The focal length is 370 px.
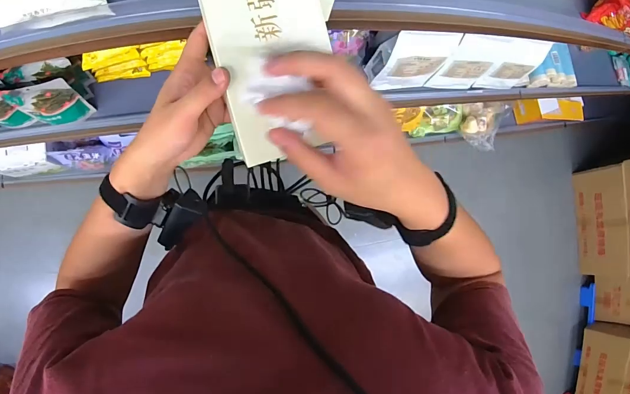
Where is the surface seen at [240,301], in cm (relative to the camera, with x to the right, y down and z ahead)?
(-5.6, 8.3, 27.2)

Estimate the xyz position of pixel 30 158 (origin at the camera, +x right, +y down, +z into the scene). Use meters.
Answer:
(-0.942, -0.093, 0.936)

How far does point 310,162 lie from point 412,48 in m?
0.628

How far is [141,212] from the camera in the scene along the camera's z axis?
0.334 m

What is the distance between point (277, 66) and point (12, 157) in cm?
120.6

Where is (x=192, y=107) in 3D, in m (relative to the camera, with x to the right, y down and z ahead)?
(-0.096, -0.069, 0.267)

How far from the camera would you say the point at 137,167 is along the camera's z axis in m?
0.300

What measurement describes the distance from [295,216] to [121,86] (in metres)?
0.568

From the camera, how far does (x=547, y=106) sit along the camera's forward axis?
4.978 ft

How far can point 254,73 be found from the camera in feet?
0.801

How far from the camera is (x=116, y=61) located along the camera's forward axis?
2.190ft

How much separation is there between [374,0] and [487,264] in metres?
0.386

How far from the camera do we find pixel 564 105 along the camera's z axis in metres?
1.527

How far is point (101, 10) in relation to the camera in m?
0.331

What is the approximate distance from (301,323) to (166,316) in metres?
0.099

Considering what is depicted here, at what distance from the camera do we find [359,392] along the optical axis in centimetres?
20.0

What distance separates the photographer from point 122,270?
1.139ft
